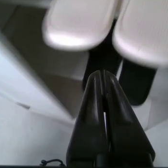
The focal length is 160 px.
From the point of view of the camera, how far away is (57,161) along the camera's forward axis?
666 millimetres

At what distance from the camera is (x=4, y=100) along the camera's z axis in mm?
840

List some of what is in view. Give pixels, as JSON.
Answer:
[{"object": "black slippers", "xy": [140, 84]}, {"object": "white slippers", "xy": [130, 26]}]

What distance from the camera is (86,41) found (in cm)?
19.8

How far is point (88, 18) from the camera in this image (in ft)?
0.667

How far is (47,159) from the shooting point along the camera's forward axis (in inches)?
26.75

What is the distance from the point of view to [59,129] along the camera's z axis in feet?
2.374

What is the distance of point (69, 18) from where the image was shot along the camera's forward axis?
0.690 feet
